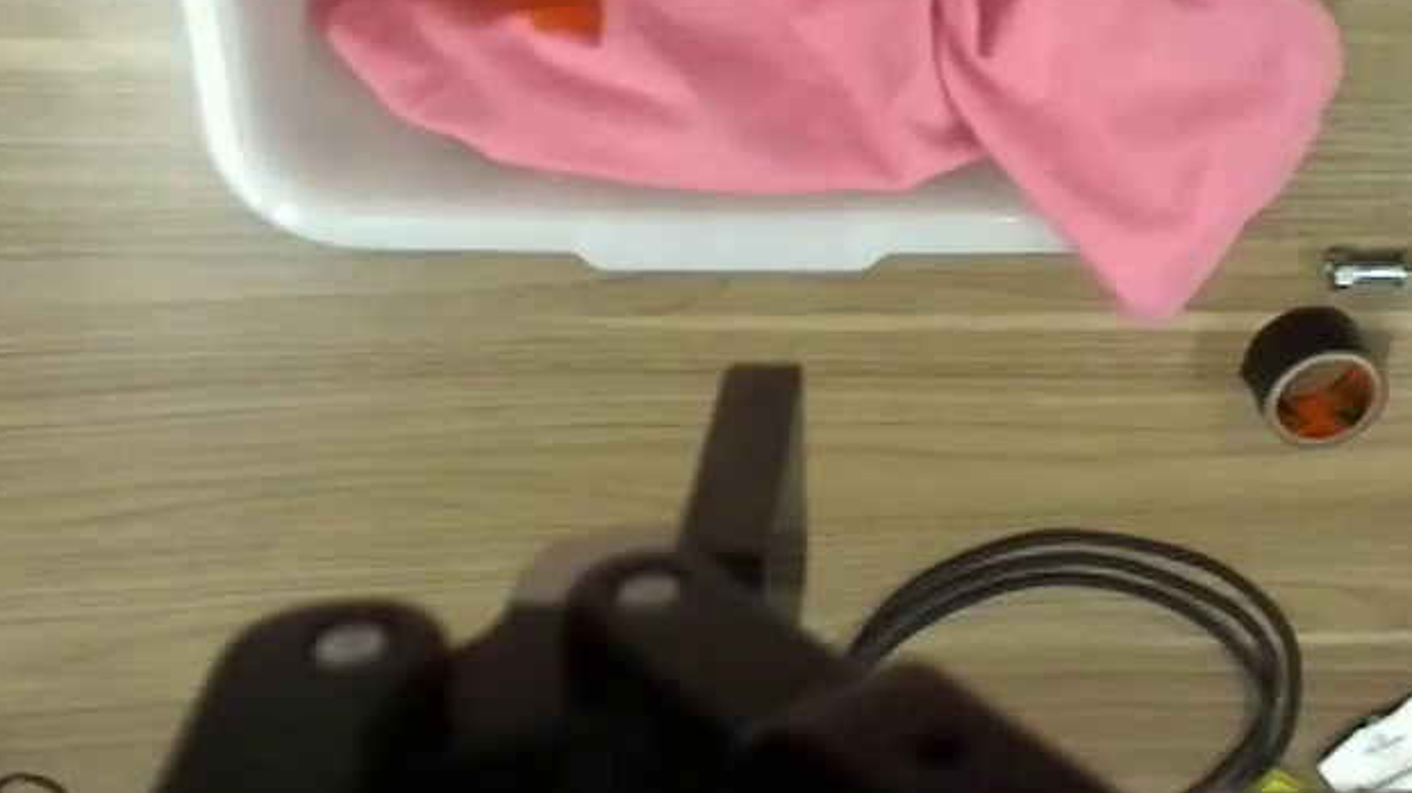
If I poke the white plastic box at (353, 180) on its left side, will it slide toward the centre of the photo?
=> Yes
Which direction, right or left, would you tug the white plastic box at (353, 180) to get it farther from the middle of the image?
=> Left
